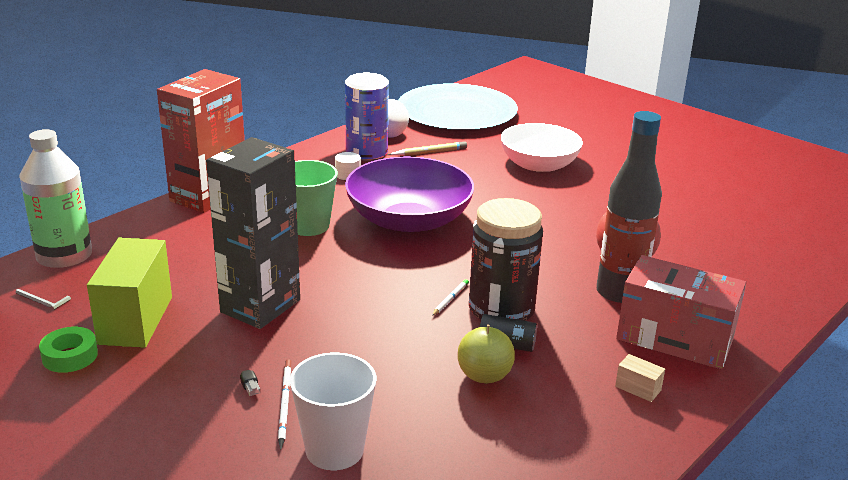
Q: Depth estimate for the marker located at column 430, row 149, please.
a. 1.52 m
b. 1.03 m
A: a.
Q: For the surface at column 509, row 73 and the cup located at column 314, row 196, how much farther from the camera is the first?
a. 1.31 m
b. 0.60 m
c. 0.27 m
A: b.
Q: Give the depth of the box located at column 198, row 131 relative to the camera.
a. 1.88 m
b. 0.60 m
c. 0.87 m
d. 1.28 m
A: d.
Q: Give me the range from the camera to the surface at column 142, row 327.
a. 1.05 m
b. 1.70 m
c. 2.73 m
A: a.
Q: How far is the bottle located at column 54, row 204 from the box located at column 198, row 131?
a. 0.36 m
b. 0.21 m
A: b.
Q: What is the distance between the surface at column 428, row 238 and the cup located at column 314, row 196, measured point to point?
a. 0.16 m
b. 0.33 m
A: a.
